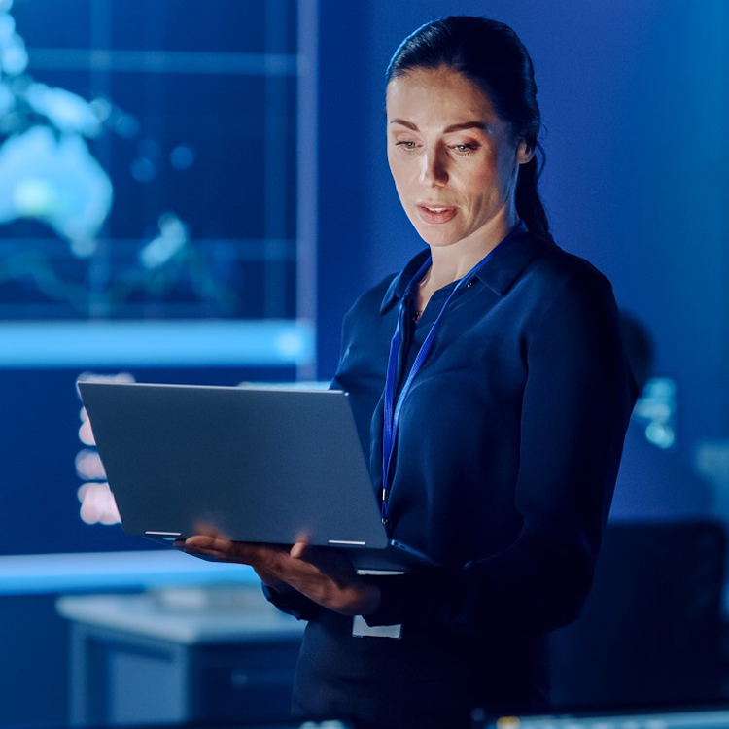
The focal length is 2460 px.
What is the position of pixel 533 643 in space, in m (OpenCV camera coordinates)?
(0.20, 0.34, 2.96)

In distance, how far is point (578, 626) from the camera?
578 centimetres

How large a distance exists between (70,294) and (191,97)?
742 mm

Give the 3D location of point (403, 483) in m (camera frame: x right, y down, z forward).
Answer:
(0.05, 0.14, 2.95)

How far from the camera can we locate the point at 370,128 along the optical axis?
3.70 m

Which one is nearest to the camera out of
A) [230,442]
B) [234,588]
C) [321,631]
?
[230,442]

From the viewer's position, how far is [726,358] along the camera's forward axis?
8965 mm

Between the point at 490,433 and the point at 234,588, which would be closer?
the point at 490,433

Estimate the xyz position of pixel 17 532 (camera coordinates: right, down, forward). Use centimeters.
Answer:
(-108, 52, 765)

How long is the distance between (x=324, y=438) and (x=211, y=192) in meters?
5.53

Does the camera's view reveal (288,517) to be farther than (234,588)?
No

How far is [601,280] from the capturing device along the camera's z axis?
290cm

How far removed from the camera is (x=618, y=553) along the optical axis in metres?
5.79

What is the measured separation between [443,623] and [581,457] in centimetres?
24

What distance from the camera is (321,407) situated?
96.8 inches

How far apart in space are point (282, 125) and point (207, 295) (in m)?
0.61

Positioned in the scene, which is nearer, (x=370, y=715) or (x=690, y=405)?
(x=370, y=715)

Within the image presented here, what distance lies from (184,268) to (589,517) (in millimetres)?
5331

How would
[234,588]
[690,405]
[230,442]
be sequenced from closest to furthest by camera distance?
1. [230,442]
2. [234,588]
3. [690,405]

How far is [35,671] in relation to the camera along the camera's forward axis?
783 centimetres

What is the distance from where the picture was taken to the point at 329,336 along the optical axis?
152 inches

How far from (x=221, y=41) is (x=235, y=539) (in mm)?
5406

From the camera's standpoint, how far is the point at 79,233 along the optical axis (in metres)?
7.87
